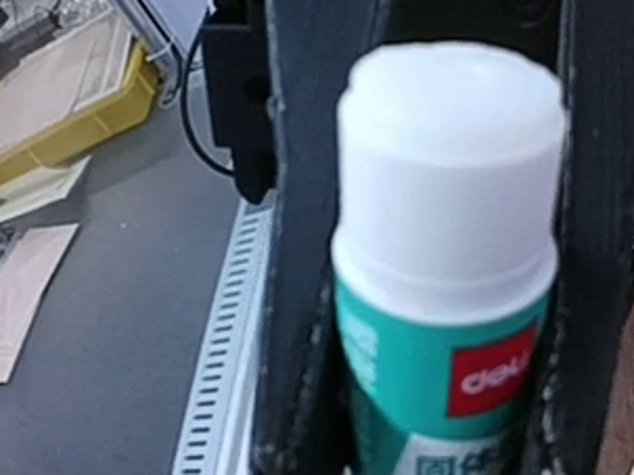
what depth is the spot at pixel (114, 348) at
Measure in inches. 24.2 inches
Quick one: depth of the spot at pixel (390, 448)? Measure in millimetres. 64 millimetres
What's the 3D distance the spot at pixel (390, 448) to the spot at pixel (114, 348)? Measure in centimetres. 58.7 centimetres
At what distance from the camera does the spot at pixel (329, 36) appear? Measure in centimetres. 8.4 centimetres
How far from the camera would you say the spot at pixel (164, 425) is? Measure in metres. 0.528 metres
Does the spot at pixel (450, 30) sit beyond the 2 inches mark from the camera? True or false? True
